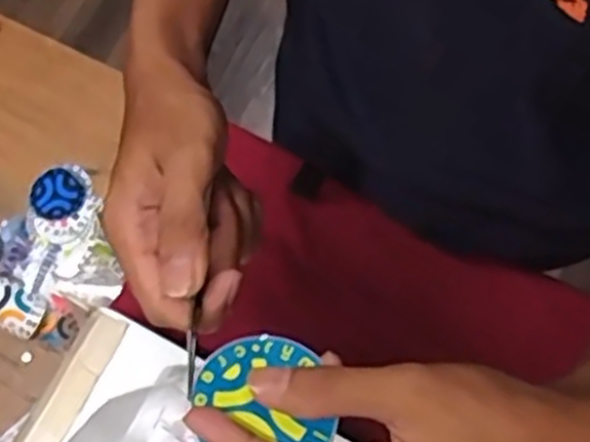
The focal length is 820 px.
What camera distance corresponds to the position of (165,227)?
0.355m

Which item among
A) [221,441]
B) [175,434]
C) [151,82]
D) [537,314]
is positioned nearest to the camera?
[221,441]

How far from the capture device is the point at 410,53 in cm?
41.7

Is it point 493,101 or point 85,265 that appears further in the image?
point 85,265

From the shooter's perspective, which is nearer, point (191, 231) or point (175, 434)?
point (191, 231)

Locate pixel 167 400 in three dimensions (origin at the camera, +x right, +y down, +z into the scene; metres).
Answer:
(-0.087, 0.123, 0.570)

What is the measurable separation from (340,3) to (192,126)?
12.2 centimetres

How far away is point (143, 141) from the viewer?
0.378 m

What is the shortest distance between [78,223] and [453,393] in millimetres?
521

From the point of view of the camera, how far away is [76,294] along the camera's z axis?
75.5cm

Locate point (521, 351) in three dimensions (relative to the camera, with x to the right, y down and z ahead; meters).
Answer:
(0.200, 0.114, 0.725)

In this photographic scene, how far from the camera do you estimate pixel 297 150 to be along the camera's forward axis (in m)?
0.685

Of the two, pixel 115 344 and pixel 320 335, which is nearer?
pixel 115 344

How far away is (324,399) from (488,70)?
0.170 m

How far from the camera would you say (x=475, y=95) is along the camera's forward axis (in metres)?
0.404

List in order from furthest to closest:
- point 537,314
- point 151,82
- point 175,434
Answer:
point 537,314 > point 175,434 > point 151,82

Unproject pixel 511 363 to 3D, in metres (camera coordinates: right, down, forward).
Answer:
(0.190, 0.125, 0.725)

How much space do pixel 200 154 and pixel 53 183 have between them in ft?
1.473

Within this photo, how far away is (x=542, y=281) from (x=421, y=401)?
0.456 meters

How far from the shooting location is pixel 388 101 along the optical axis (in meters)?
0.479

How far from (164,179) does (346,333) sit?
0.417m

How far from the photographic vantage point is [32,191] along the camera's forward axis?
2.547 feet

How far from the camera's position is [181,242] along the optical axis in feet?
1.162
